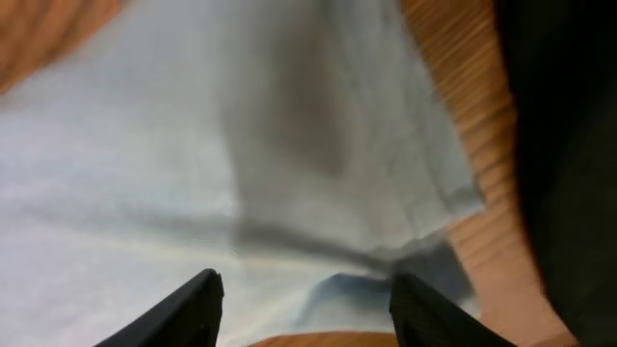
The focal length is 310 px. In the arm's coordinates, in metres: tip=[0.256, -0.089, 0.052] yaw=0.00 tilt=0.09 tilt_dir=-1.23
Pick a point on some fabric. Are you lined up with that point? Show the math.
Fabric: at (232, 145)
Going straight down, the gripper lands at: (302, 183)
Gap right in the image ≈ -0.030 m
Gap up in the image ≈ 0.020 m
Image right, in the arm's axes = (cos(yaw), sin(yaw)) = (cos(0.00), sin(0.00)) = (1.000, 0.000)
Image up, in the arm's axes = (-sin(yaw), cos(yaw)) = (0.000, 1.000)
Move = gap right * image right + gap up * image up = -0.030 * (1.000, 0.000) + 0.020 * (0.000, 1.000) = (-0.030, 0.020) m
New position = tip + move = (0.256, -0.089) + (-0.030, 0.020) = (0.226, -0.069) m
Length of the move = sqrt((-0.030)^2 + 0.020^2) = 0.036 m
Lined up (within 0.02 m)? 0.036 >= 0.02, so no
